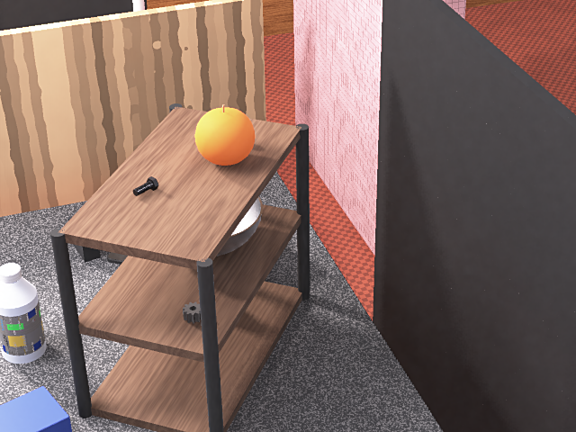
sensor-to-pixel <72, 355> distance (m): 1.49
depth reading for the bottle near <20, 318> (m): 1.61
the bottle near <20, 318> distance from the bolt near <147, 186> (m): 0.30
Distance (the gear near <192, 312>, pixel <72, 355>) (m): 0.17
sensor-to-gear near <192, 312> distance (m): 1.47
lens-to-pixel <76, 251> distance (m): 1.89
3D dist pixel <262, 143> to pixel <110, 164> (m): 0.58
